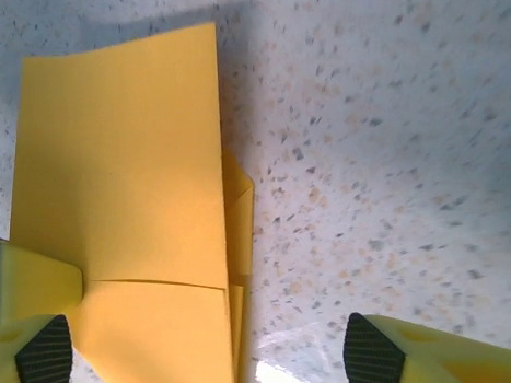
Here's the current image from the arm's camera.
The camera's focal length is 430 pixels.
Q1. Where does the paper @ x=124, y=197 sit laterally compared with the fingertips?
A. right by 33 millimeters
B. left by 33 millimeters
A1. B.

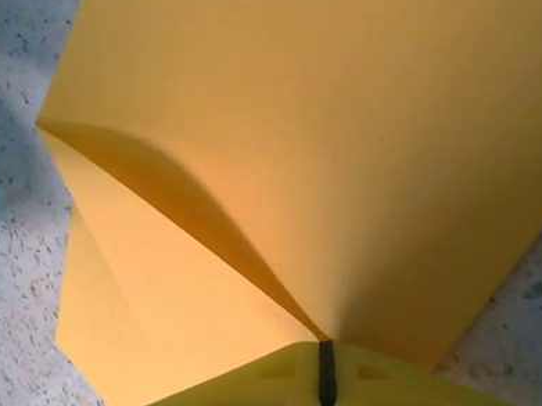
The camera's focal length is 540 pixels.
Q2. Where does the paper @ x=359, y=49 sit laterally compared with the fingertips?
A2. right by 4 millimeters

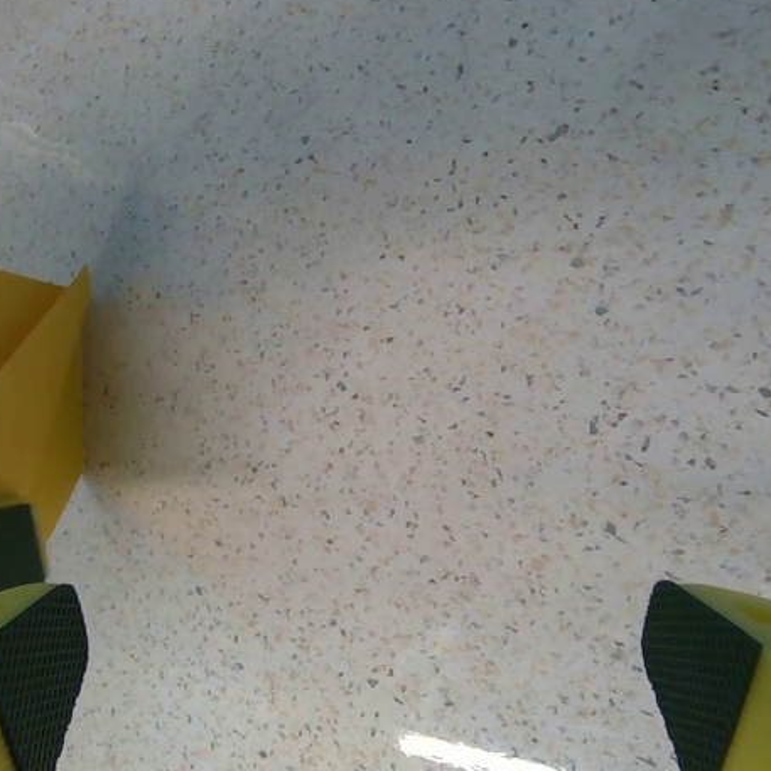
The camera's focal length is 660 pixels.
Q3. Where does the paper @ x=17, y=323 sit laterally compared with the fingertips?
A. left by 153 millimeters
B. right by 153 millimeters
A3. A.

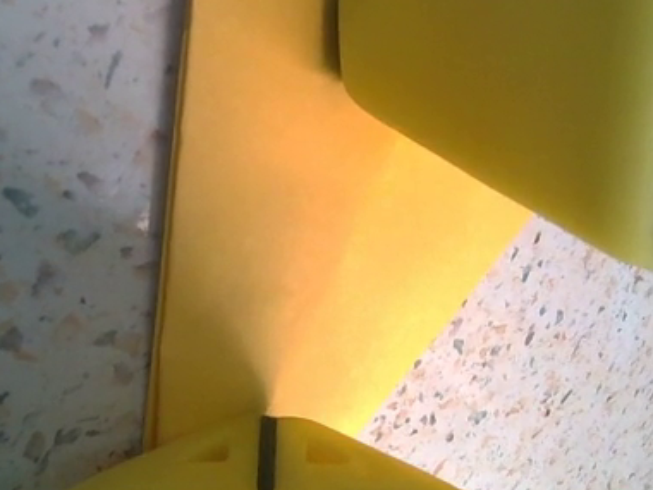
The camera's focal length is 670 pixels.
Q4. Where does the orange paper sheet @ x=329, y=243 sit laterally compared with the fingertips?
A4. right by 8 millimeters

